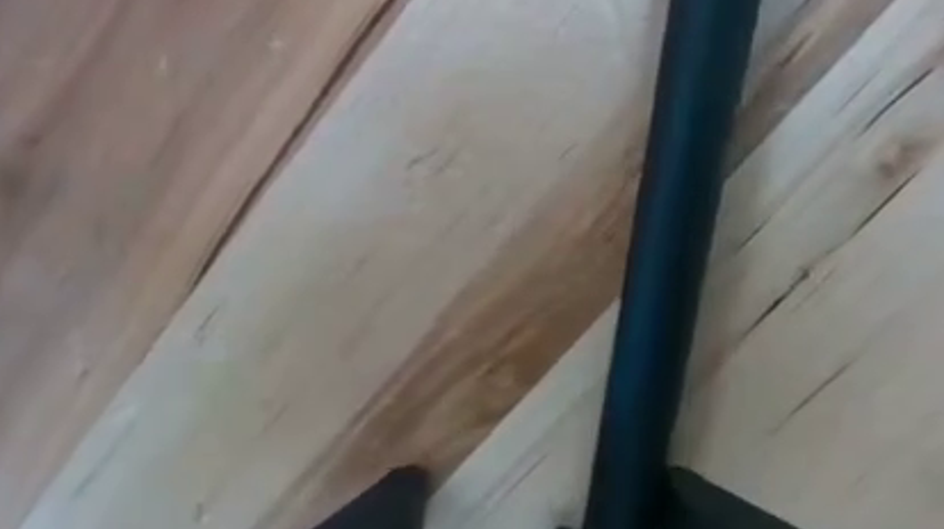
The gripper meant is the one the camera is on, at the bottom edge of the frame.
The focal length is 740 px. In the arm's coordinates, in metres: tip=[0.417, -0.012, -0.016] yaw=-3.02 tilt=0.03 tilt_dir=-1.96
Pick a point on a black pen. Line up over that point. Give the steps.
Black pen: pixel (648, 350)
Going straight down, the gripper lands at: (552, 504)
Error right in the image ≈ 0.010 m
Error up in the image ≈ 0.027 m
Image right, in the arm's axes = (cos(yaw), sin(yaw)) = (cos(-3.02), sin(-3.02)) = (-0.993, -0.121)
Image up, in the arm's axes = (-sin(yaw), cos(yaw)) = (0.121, -0.993)
Move = error right × image right + error up × image up = 0.010 × (-0.993, -0.121) + 0.027 × (0.121, -0.993) = (-0.007, -0.028) m
Goal = tip + move = (0.417, -0.012) + (-0.007, -0.028) = (0.410, -0.040) m
Length of the move = √((-0.007)² + (-0.028)²) = 0.029 m
Lined up before the move (within 0.02 m)? 0.029 ≥ 0.02, so no
